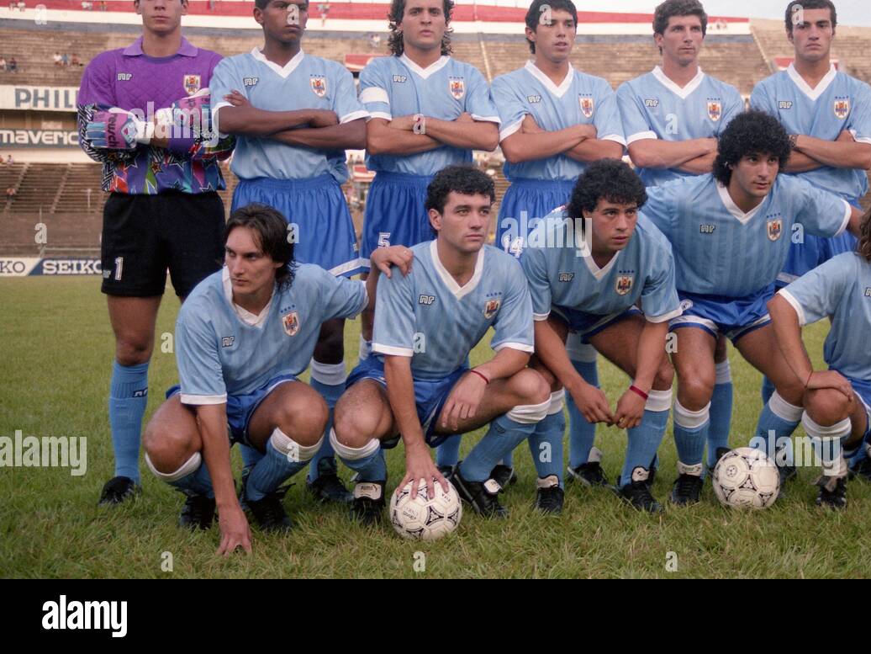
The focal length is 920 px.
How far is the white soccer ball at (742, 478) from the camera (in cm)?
395.7
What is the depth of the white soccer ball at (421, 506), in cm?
359.8
